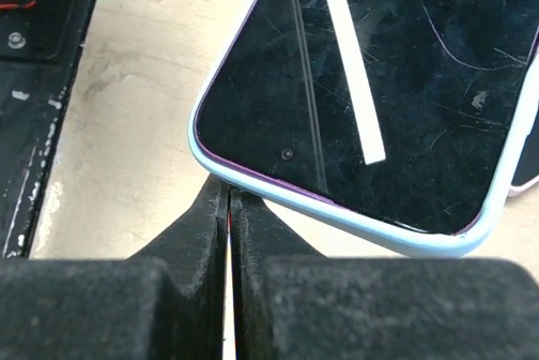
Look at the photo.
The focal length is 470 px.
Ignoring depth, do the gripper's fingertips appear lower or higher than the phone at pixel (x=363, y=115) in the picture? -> lower
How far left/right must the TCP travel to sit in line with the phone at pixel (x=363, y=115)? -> right 3.2 cm
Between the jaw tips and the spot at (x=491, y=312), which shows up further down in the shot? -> the spot at (x=491, y=312)
